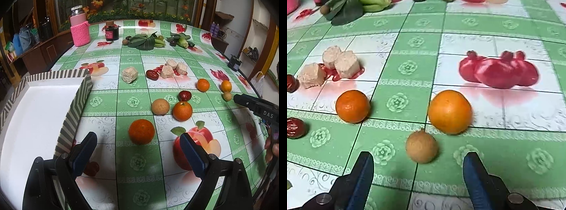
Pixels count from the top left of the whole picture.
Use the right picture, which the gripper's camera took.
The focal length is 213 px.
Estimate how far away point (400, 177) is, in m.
0.153
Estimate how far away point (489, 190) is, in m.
0.081
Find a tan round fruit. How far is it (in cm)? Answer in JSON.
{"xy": [422, 146], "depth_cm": 14.8}
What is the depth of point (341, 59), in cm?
23.3
